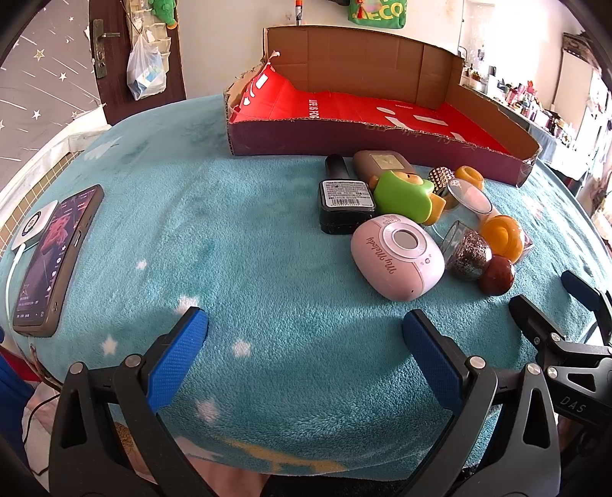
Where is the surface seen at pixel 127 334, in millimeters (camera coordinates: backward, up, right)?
(-95, -49, -96)

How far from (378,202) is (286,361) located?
0.106m

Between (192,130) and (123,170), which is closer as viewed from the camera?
(123,170)

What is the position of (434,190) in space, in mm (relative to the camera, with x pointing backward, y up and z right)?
(-166, 43, 106)

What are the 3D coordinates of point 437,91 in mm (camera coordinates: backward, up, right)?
(-339, 304, 265)

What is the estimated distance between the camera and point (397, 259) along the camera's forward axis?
107 millimetres

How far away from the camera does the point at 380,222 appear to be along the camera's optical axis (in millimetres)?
123

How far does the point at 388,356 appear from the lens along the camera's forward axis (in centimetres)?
9.6

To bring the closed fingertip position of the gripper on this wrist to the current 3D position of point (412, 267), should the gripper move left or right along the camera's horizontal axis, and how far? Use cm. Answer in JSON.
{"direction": "right", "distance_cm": 5.2}

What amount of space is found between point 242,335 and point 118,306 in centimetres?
8.3

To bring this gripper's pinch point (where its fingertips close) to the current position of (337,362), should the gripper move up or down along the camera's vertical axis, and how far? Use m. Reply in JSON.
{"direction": "down", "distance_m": 0.018}

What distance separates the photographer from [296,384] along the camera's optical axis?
0.289 ft

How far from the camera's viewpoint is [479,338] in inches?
3.81

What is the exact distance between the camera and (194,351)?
0.089 metres

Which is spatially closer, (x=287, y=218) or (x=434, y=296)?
(x=434, y=296)

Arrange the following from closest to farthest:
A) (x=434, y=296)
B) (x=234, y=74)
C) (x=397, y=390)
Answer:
1. (x=397, y=390)
2. (x=434, y=296)
3. (x=234, y=74)

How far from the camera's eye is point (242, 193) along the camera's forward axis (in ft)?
0.562

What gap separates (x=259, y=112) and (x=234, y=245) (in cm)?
18.4

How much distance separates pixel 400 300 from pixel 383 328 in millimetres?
16

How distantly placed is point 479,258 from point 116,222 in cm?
26.5

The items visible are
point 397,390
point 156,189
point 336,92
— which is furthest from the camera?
point 336,92

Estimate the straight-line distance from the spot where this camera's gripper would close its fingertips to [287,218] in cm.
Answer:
5.8

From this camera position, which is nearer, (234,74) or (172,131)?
(172,131)

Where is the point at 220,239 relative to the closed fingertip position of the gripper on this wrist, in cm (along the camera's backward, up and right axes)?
(-1.1, 3.8, -5.2)

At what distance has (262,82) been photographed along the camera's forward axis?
0.938ft

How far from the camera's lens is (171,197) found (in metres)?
0.171

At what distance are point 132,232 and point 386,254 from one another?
17.4 cm
